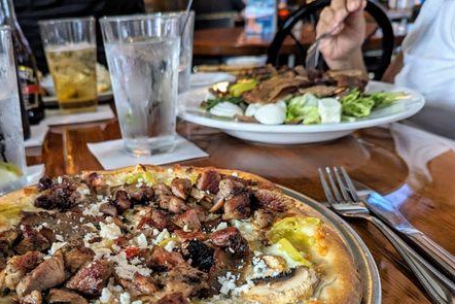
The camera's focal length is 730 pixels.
real length of the white plate at x=300, y=131? Tell me briefly.

Judging from the image, the white plate at x=300, y=131 is about 10.1 inches long.

I'd like the distance from the camera to the white plate at x=300, y=131. Tell me briefly.

The white plate at x=300, y=131 lies at roughly 28.6 inches from the camera.

Need to know how long the drinking glass at x=144, y=78 is before moving on. Tell me briefly.

Tip to tip, the drinking glass at x=144, y=78 measures about 5.8 inches.

what is distance of the white napkin at x=125, y=159 to the camera
Tell me briefly.

In camera coordinates, the white napkin at x=125, y=159 has a depth of 29.5 inches.

